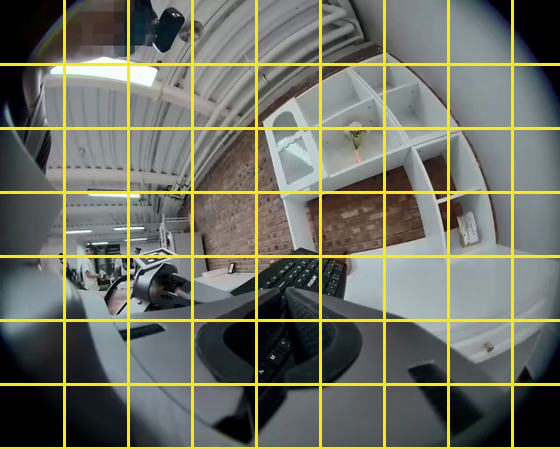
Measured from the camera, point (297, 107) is 0.69 metres away.
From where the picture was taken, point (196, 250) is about 2.15 metres away.
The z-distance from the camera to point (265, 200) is 1.33 metres.
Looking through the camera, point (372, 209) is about 0.76 metres away.
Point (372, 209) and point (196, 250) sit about 2.62 metres from each other.
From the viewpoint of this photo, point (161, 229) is 2.56 metres away.
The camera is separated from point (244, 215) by 1.56 metres.
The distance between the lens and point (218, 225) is 1.95 metres.
